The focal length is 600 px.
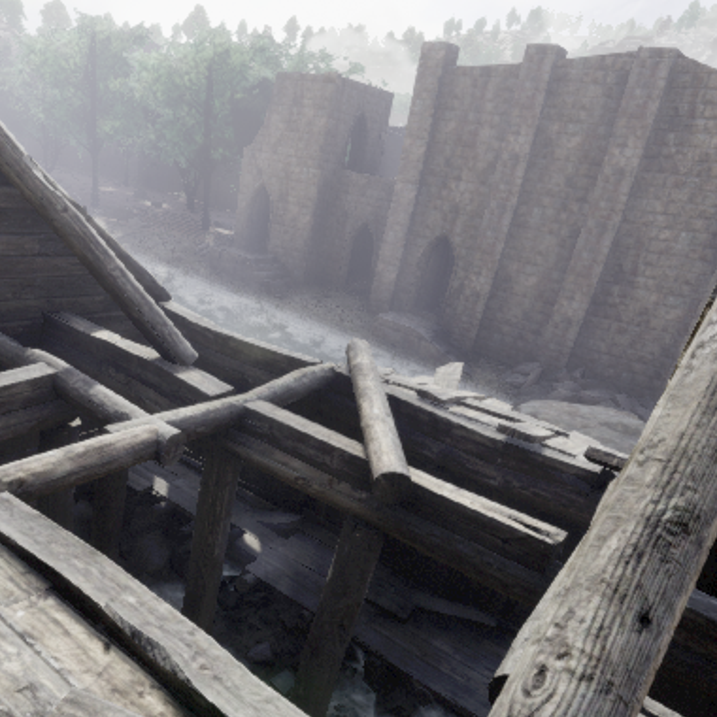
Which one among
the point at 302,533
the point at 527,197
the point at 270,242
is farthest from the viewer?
the point at 270,242

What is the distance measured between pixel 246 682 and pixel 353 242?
33.1 meters

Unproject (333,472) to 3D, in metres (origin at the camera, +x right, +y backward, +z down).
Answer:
(-0.36, -7.61, 1.47)

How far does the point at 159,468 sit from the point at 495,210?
22019 millimetres

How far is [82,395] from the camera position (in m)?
7.24

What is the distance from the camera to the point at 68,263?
10.1 metres

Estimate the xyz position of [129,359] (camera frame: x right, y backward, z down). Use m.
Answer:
(-3.57, -8.97, 0.01)

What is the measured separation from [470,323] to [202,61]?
2454cm

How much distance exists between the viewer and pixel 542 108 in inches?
1105

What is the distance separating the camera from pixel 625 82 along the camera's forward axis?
26.5 metres

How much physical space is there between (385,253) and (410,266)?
1.47 m

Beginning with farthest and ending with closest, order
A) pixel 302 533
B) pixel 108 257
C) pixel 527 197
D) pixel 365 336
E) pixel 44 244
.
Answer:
pixel 365 336
pixel 527 197
pixel 302 533
pixel 44 244
pixel 108 257

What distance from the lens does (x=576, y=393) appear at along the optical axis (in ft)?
87.4

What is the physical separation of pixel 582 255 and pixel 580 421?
386 inches

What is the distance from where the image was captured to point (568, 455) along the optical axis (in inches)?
355

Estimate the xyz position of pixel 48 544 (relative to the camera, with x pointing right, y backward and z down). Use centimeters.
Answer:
(-245, -432, 146)

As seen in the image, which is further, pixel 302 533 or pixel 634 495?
pixel 302 533

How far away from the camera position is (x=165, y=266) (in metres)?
36.1

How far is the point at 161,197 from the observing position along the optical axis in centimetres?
5507

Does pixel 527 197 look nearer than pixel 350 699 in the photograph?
No

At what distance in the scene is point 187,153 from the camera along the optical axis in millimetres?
40727

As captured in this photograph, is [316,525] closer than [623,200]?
Yes

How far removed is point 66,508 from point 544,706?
7.96 metres
